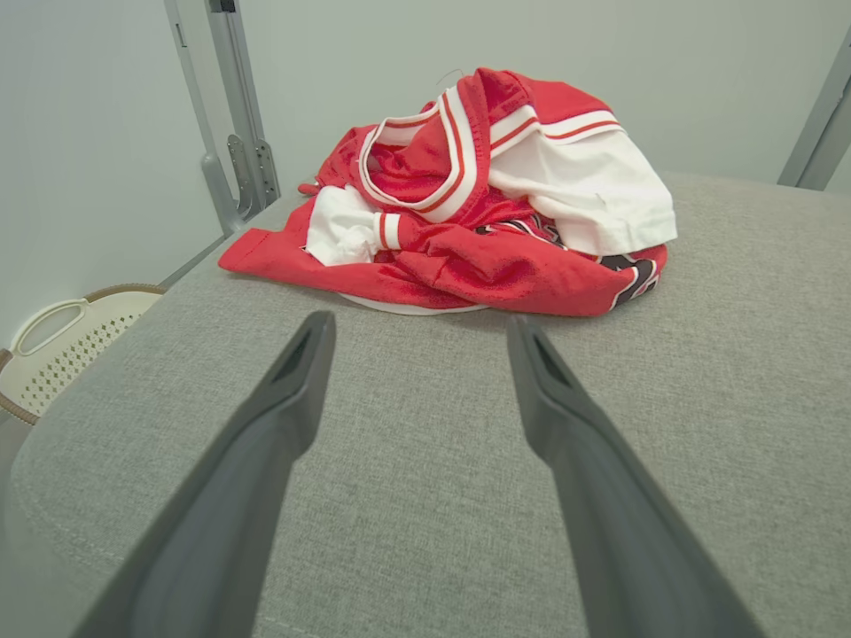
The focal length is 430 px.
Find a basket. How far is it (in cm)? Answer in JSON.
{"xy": [66, 340], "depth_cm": 58.0}
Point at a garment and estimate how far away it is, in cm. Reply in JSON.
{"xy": [487, 204], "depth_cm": 26.4}
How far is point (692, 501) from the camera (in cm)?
17.6
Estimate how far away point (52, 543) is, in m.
0.183
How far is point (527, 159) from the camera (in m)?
0.260
